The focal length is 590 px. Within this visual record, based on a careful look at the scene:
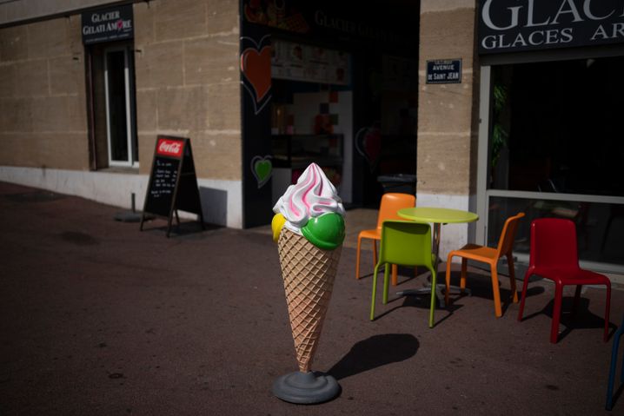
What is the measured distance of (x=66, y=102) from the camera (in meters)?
11.5

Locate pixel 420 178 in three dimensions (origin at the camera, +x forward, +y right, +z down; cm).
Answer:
(725, 133, -36)

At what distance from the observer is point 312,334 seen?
3.54 metres

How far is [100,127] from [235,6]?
4.20 metres

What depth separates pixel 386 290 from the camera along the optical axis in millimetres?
5457

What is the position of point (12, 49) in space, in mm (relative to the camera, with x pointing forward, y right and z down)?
(12281, -6212, -3300)

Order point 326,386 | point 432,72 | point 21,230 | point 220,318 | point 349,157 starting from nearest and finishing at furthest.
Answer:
point 326,386
point 220,318
point 432,72
point 21,230
point 349,157

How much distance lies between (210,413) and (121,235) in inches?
223

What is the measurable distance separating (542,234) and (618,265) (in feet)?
7.32

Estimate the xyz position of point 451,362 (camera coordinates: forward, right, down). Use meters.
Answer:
(4.25, 1.00, 1.11)

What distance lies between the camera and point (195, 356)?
4305mm

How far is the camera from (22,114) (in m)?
12.3

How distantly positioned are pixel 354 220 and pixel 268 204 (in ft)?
5.13

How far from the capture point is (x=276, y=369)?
409cm

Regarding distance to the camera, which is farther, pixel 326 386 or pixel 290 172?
pixel 290 172

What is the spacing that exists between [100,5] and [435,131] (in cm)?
686

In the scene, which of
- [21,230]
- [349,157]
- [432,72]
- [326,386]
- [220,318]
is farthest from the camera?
[349,157]

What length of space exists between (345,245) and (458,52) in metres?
2.92

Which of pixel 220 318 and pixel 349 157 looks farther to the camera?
pixel 349 157

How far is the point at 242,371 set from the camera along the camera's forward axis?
4.05m

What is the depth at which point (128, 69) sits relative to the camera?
10875 mm

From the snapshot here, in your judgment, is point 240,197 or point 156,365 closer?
point 156,365

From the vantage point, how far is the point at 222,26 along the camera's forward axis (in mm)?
8883
